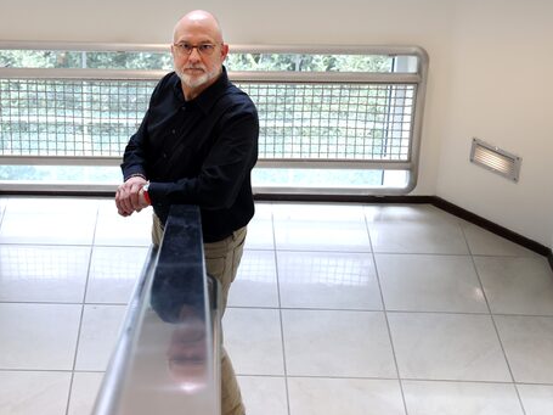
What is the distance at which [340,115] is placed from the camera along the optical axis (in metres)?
4.77

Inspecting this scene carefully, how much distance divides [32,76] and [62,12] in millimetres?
326

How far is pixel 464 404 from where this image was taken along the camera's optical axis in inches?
138

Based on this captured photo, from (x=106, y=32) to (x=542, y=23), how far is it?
1870 mm

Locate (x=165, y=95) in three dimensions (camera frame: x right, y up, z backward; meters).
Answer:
(-0.32, 0.32, -2.90)

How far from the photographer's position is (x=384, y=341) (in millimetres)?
3822

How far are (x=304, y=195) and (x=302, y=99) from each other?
1.60 feet

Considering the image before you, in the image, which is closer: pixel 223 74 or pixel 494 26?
pixel 223 74

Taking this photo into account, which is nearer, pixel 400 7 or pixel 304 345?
pixel 304 345

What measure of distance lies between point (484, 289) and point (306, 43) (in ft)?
4.39

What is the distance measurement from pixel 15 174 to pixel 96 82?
70 cm

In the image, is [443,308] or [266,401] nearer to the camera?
[266,401]

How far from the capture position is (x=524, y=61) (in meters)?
4.36

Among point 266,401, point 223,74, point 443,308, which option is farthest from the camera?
point 443,308

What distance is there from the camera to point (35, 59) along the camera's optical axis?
4.62 meters

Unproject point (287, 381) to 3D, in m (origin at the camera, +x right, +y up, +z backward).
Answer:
(0.04, -0.61, -3.56)

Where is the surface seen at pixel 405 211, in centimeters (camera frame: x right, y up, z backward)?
(61, -2, -488)

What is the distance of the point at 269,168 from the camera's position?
4822 mm

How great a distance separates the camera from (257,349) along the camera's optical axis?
372 centimetres

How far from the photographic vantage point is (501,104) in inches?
177

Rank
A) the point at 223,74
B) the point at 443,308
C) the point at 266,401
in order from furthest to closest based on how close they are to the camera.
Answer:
the point at 443,308 > the point at 266,401 > the point at 223,74

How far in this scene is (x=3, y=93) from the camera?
15.2ft

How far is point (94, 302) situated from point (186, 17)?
164cm
